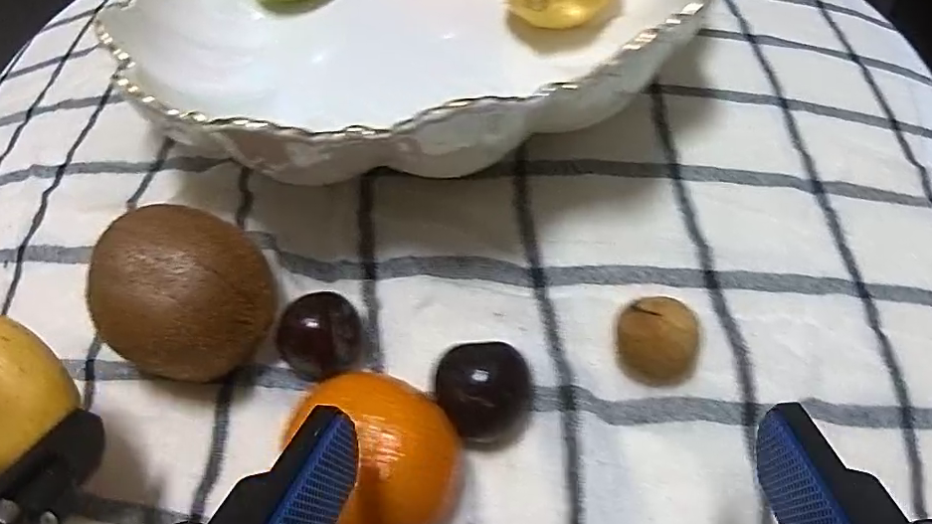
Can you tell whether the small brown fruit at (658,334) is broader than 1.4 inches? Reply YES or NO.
NO
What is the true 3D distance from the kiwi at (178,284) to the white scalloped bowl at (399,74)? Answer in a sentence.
I'd say 5.8 inches.
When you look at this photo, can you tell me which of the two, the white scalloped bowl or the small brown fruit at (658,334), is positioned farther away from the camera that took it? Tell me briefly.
The white scalloped bowl, I'd say.
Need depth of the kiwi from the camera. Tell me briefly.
5.9 inches.
